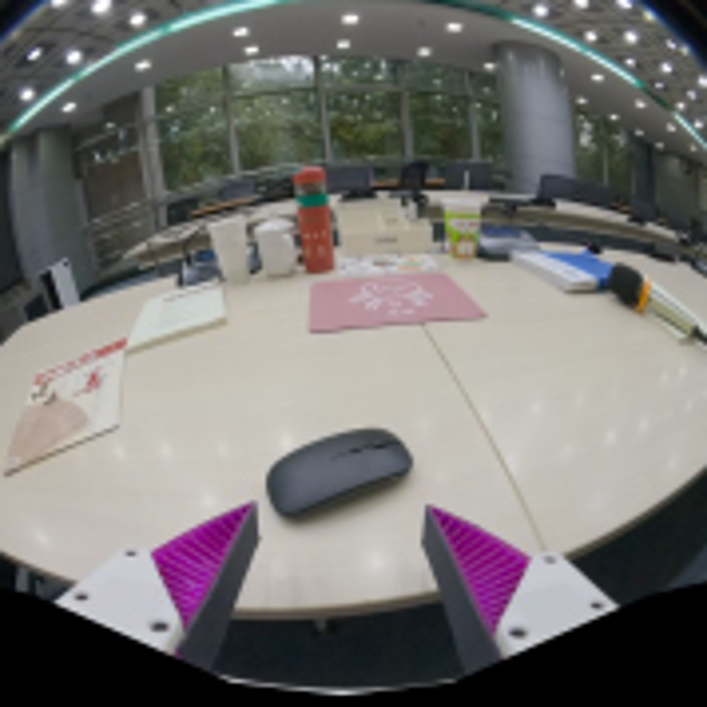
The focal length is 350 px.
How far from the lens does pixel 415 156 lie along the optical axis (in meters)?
4.998

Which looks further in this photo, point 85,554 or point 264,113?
point 264,113

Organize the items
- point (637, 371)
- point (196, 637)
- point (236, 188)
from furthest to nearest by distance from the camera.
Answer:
point (236, 188), point (637, 371), point (196, 637)

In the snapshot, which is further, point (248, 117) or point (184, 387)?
point (248, 117)

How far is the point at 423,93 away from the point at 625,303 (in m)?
5.726

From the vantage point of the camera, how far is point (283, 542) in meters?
0.209

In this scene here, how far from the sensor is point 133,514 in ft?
0.736

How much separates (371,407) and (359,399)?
18mm

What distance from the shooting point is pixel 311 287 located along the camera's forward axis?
0.629 m

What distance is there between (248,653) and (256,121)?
5758 mm

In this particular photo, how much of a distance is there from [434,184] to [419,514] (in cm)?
403.8

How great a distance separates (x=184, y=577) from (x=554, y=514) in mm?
240

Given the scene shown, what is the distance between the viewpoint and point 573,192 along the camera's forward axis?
297.9 centimetres

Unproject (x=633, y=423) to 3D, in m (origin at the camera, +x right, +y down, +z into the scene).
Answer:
(0.295, 0.065, 0.267)

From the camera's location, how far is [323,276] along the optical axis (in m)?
0.693

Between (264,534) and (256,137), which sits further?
(256,137)

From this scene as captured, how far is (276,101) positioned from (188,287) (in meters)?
5.093

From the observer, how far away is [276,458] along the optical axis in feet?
0.917

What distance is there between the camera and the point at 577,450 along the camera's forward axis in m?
0.252

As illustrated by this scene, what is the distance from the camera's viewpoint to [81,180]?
3.686m

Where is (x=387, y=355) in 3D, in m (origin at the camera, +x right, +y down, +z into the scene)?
(0.040, 0.002, 0.409)

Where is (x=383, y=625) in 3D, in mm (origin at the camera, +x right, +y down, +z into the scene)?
(89, 736, 729)

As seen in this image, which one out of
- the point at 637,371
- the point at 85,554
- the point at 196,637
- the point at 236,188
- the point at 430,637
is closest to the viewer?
the point at 196,637
